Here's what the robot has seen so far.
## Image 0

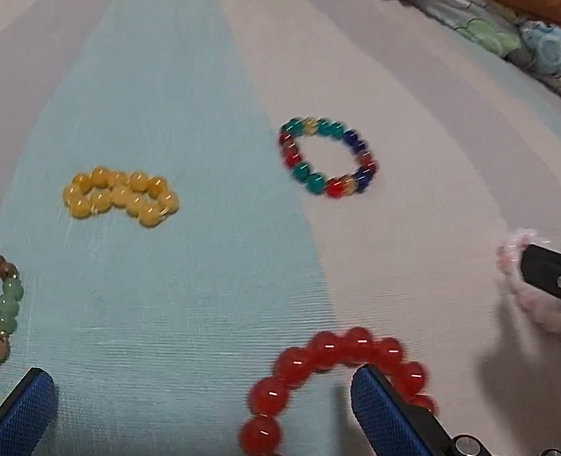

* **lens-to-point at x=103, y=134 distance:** 19.1 centimetres
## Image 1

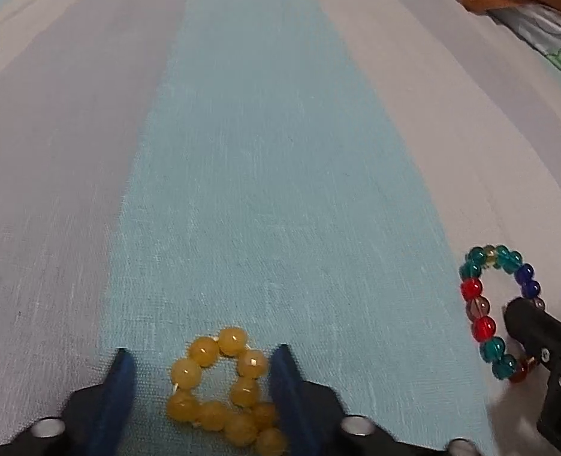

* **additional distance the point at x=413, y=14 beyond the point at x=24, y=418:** 33.2 centimetres
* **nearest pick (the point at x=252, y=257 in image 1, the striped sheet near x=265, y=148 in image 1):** the point at x=252, y=257 in image 1
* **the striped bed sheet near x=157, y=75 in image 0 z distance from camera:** 24.8 centimetres
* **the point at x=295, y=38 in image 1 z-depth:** 28.4 centimetres
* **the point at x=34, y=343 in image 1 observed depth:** 10.4 centimetres
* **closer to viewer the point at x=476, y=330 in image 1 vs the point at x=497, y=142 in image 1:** the point at x=476, y=330 in image 1
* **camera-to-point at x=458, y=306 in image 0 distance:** 16.2 centimetres
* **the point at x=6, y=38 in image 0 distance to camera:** 29.9 centimetres
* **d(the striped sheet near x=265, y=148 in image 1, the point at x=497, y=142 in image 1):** 18.6 centimetres
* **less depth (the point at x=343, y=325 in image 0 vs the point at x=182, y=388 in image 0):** the point at x=182, y=388 in image 0
